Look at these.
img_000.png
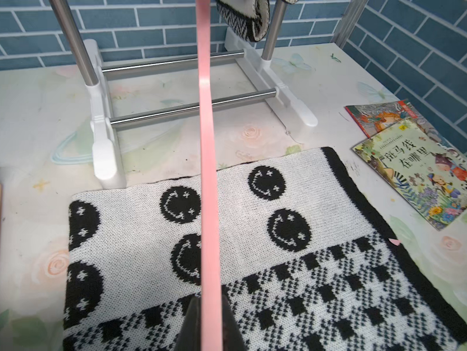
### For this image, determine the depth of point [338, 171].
35.7 cm.

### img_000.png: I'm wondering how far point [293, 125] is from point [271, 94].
8.3 cm.

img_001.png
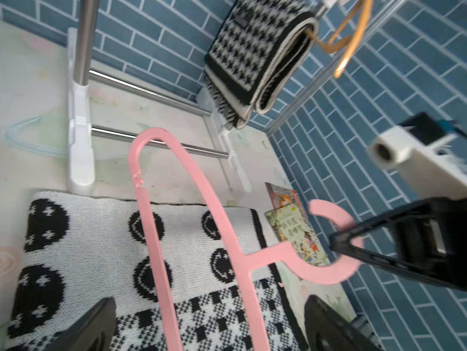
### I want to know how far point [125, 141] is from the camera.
38.4 cm.

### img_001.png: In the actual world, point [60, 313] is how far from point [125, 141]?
29.2 cm.

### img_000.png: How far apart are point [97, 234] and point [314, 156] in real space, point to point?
35.6 cm.

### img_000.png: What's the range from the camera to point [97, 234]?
21.9 cm.

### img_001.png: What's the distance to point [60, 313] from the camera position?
17.9 cm.

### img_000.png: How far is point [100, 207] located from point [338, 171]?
37.3 cm.

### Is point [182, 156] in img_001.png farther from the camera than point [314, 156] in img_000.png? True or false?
False.

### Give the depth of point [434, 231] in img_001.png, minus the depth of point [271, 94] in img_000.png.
-26.8 cm.

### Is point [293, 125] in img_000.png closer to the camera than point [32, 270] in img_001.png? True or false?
False.

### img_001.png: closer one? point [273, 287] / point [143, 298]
Point [143, 298].

